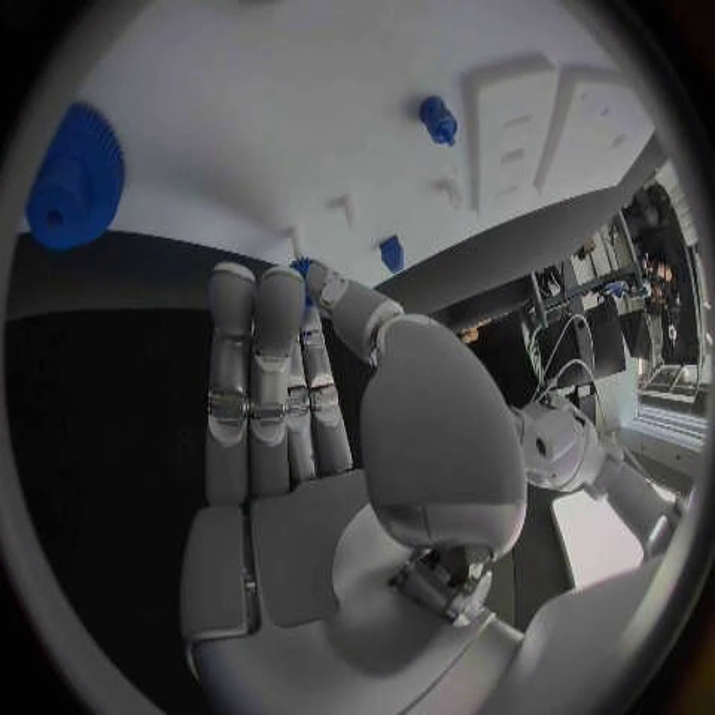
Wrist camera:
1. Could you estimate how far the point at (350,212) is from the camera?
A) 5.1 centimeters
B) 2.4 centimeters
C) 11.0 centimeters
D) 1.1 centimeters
C) 11.0 centimeters
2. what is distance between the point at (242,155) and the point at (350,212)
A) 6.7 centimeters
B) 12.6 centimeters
A) 6.7 centimeters
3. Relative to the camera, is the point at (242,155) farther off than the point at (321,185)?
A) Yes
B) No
B) No
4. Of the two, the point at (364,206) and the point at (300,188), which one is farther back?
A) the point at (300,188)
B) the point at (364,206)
B) the point at (364,206)
